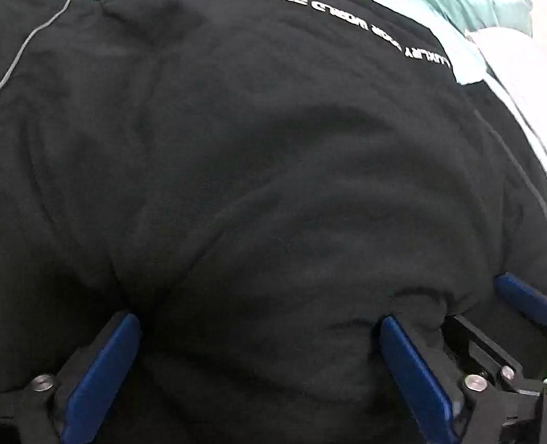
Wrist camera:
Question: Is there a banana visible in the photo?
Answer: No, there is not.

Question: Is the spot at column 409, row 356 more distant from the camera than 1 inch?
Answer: Yes.

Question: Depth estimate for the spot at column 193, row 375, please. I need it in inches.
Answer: Approximately 4 inches.

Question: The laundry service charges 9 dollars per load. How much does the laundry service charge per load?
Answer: The laundry service charges 9 dollars per load.

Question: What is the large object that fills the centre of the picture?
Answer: A piece of black fabric

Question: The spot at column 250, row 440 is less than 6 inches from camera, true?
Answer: Yes.

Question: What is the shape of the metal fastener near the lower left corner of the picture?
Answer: The metal fastener is round.

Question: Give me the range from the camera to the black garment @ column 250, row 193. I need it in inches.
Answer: Approximately 4 inches.

